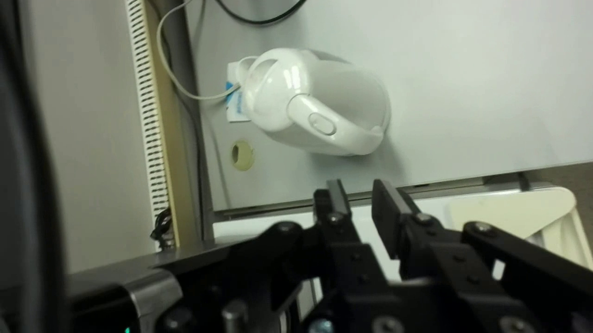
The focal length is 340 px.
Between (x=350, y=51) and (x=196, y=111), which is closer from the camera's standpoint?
(x=350, y=51)

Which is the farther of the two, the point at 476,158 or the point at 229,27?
the point at 229,27

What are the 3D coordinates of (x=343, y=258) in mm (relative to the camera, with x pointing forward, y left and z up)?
(98, -13, -26)

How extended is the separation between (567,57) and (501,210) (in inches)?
10.81

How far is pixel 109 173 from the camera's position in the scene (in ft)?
2.438

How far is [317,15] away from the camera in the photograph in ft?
2.372

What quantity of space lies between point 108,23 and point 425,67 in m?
0.776

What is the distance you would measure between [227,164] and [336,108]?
0.471 meters

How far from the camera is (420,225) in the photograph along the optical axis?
12.7 centimetres

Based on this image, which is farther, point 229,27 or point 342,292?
point 229,27

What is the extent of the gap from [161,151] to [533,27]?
756mm

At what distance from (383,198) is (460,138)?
0.466 m

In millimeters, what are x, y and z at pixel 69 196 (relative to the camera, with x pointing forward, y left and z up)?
(651, 435, -56)

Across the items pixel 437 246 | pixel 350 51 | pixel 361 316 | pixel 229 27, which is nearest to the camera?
pixel 361 316

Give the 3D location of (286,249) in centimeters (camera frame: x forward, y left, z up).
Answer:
(10.8, 0.3, -2.6)

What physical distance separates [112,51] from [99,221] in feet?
1.425

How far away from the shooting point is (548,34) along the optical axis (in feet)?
1.625

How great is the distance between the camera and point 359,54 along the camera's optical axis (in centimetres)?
66.7

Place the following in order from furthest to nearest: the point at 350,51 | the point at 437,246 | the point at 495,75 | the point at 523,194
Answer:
the point at 350,51 > the point at 495,75 > the point at 523,194 > the point at 437,246

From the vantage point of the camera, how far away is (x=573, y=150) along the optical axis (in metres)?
0.477

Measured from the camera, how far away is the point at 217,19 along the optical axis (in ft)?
2.943

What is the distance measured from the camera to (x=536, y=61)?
0.503 m

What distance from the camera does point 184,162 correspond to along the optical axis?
2.786 feet
